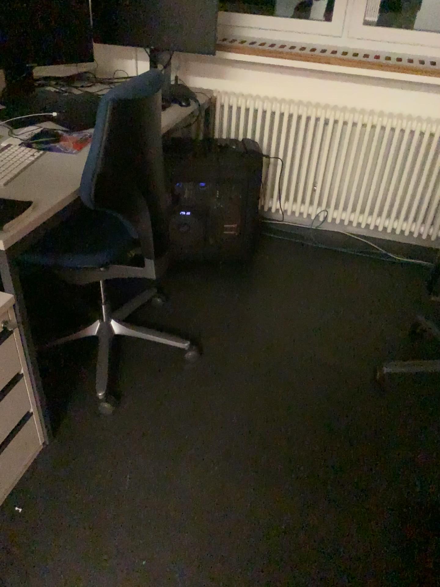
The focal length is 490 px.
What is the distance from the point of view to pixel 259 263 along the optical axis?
102 inches

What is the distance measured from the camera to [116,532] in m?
1.36

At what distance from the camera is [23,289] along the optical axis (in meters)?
2.07

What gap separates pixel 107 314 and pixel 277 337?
72cm

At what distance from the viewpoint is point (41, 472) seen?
59.2 inches

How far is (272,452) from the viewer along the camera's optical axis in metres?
1.62

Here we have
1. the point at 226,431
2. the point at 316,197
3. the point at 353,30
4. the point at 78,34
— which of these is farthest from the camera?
the point at 316,197

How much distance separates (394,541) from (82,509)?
90 centimetres

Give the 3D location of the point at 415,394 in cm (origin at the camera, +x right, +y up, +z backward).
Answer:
(74, -40, -184)

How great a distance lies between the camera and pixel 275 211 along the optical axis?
284 cm

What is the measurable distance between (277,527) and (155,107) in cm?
126

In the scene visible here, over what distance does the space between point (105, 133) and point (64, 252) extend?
1.53 ft

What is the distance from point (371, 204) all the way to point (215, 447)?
1.68 m

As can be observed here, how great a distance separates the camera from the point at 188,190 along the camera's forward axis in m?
2.37

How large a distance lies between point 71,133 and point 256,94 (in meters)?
1.20

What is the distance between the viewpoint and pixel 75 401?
68.9 inches

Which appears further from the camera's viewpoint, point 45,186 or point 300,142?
point 300,142

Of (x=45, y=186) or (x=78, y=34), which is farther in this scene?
(x=78, y=34)

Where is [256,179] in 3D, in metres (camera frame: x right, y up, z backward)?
(0.18, 0.52, -2.35)

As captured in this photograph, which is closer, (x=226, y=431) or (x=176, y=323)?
(x=226, y=431)

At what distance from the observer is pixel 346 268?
2592mm

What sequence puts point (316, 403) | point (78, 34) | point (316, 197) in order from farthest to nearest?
point (316, 197)
point (78, 34)
point (316, 403)

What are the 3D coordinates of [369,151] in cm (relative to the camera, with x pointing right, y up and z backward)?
(78, 71, -253)
